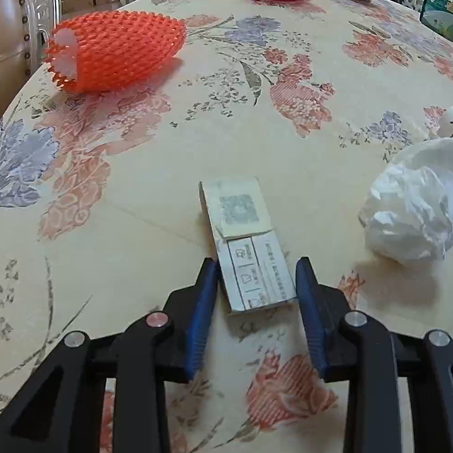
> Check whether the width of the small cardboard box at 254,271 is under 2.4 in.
Yes.
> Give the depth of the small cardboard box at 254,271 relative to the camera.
About 4.6 in.
